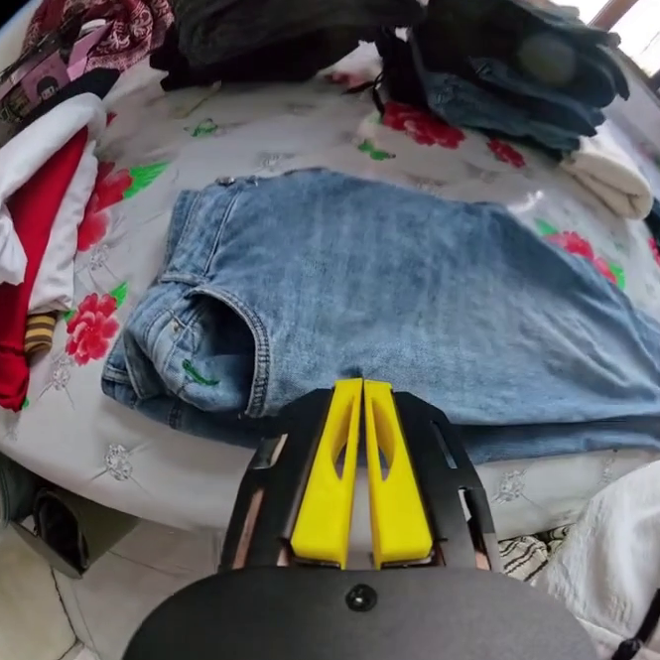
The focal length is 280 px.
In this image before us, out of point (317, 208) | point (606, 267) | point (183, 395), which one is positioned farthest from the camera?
point (606, 267)

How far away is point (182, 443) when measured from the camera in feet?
0.730

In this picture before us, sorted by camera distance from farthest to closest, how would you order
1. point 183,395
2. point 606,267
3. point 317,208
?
point 606,267
point 317,208
point 183,395

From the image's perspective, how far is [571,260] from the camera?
29.9 centimetres

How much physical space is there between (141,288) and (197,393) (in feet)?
0.559

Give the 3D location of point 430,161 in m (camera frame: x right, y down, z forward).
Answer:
(0.142, -0.265, 0.377)

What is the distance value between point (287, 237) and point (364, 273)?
7.7cm

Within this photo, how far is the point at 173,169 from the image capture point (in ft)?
1.098

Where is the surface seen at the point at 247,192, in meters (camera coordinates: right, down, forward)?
(-0.085, -0.141, 0.268)

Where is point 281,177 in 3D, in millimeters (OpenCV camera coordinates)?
(-54, -162, 278)

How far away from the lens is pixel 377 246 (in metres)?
0.253

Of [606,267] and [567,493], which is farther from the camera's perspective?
[606,267]

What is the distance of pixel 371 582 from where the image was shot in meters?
0.040

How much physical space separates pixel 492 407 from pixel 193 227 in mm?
338

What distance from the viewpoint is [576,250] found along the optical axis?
36.1 centimetres

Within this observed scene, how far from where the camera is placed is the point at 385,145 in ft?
1.238

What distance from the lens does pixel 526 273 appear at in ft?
0.964

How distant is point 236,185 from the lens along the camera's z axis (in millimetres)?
275

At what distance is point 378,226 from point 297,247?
79mm

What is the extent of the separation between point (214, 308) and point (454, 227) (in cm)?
24.9

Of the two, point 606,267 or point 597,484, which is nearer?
point 597,484

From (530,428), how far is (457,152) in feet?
1.435

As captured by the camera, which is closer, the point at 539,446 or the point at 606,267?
the point at 539,446
